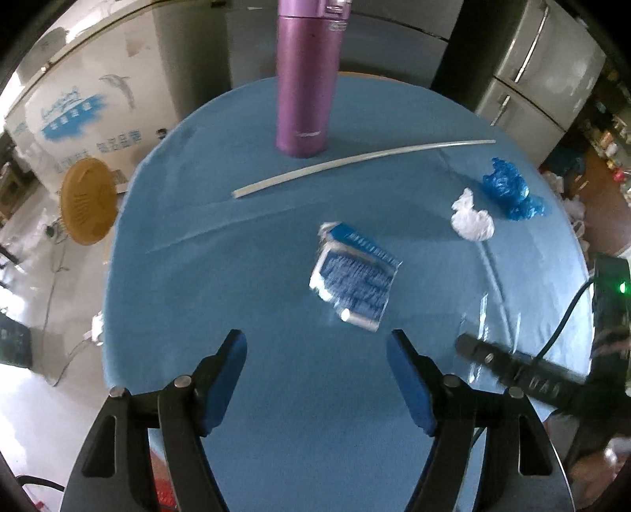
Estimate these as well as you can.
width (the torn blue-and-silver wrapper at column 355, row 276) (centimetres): 6.6
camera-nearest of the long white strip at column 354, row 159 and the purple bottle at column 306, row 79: purple bottle
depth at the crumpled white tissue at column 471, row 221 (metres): 0.227
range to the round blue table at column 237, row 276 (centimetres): 20.1
